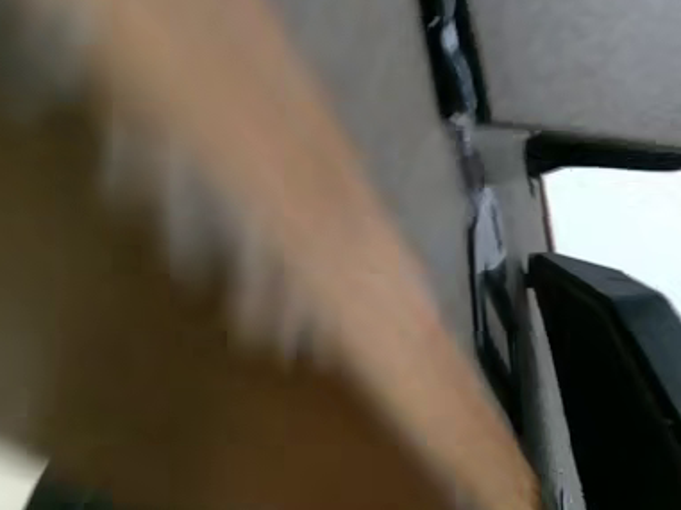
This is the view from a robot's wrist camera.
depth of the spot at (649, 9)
~3.3 inches
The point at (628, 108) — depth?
~3.2 inches
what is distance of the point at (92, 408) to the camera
~2.1 inches
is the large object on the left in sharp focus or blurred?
It's heavily blurred.
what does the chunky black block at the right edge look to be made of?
hard plastic or painted metal
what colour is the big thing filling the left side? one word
tan
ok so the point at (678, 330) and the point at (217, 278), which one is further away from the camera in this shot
the point at (678, 330)
